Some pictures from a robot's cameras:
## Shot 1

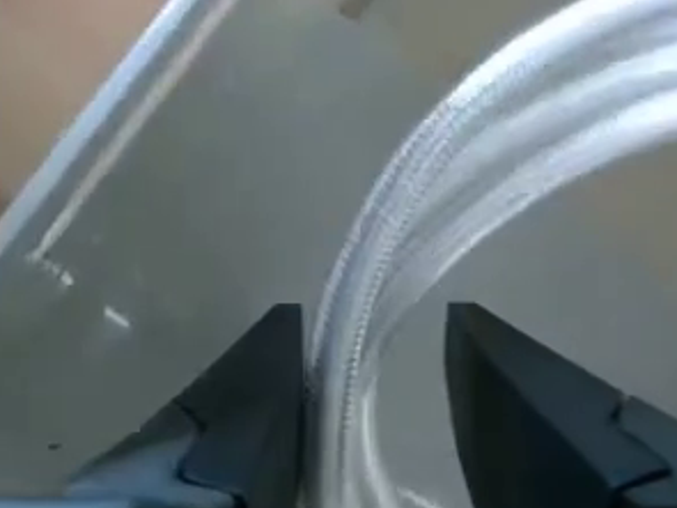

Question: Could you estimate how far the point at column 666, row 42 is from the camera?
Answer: 108 mm

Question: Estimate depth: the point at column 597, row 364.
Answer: 187 mm

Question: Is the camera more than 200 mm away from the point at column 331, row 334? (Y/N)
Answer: N

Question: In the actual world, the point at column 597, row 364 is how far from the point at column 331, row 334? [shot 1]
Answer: 113 mm

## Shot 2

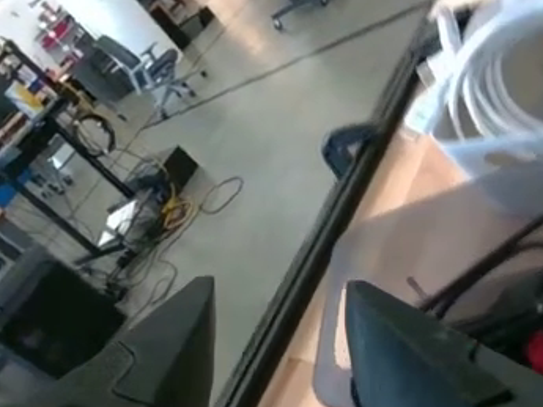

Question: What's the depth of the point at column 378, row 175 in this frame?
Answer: 537 mm

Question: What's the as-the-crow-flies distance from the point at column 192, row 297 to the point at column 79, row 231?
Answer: 3517 mm

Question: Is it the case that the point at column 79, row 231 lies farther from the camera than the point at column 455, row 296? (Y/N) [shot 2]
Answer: Y

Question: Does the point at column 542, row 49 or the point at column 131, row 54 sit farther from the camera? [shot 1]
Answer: the point at column 131, row 54

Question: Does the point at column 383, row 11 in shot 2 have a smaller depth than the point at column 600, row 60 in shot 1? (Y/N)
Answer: N

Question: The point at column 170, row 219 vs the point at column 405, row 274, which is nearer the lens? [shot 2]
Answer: the point at column 405, row 274

